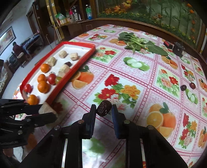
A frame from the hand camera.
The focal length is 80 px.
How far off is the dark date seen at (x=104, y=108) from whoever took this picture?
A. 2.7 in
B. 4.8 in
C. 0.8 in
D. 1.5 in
B
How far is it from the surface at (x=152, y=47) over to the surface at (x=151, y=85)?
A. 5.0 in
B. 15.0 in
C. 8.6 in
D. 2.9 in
C
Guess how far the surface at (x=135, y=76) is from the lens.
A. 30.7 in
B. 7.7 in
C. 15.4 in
B
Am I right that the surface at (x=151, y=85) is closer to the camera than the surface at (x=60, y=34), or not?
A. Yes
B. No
A
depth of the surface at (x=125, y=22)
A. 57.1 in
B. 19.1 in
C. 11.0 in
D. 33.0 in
D
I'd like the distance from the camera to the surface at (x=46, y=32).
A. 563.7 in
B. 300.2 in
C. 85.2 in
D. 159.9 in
C
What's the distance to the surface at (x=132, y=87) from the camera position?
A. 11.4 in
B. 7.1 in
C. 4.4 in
B
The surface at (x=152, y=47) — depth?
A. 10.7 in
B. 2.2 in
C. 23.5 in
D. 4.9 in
A
